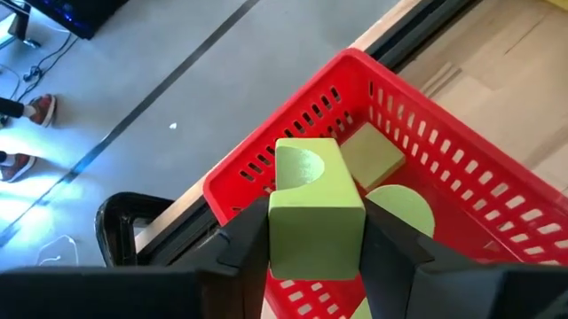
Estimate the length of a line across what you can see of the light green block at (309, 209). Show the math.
True span ≈ 3.0 cm
Edge pixels: (268, 209), (365, 209)
Span in the image = 365 - 268 = 97 px
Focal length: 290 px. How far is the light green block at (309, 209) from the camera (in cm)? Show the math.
Depth = focal length * true span / span in the image = 290 * 3.0 / 97 = 9.0 cm
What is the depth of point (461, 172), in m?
0.134
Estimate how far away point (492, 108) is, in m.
0.168
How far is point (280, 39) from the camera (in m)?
1.281
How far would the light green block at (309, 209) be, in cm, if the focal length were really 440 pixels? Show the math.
Depth = focal length * true span / span in the image = 440 * 3.0 / 97 = 13.6 cm
